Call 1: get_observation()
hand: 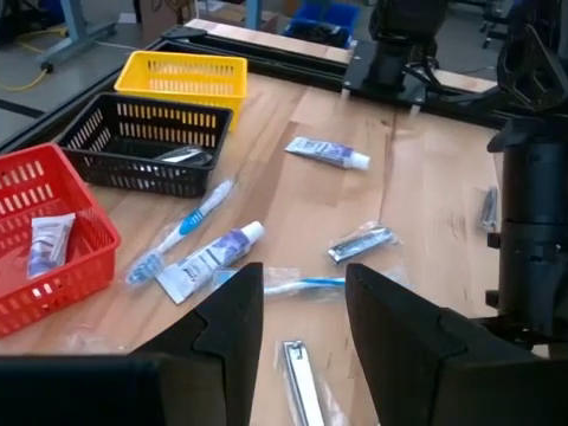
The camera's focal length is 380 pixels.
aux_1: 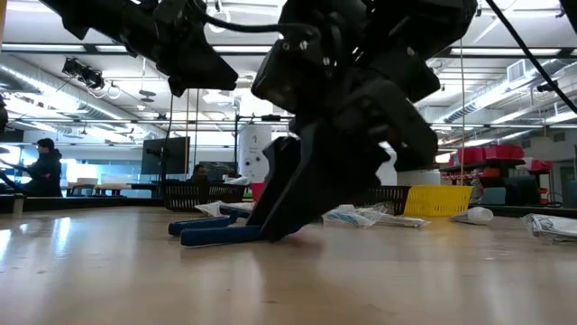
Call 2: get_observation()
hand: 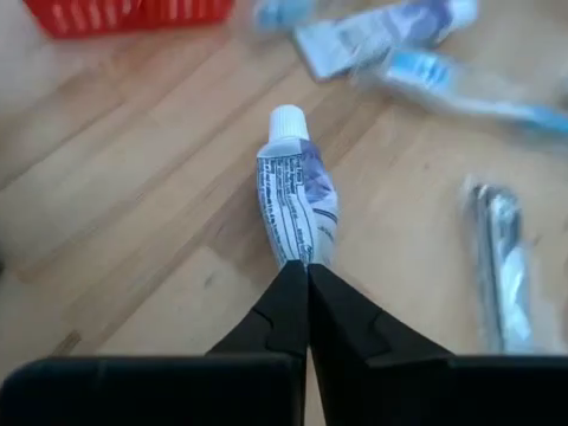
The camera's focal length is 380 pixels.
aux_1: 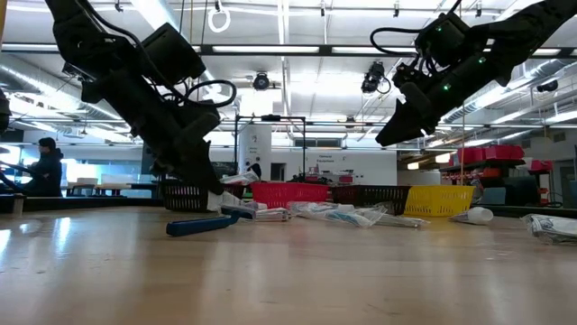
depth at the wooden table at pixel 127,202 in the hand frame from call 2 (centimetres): 14.6
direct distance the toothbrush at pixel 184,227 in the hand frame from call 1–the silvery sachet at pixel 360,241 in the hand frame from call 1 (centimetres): 16.6
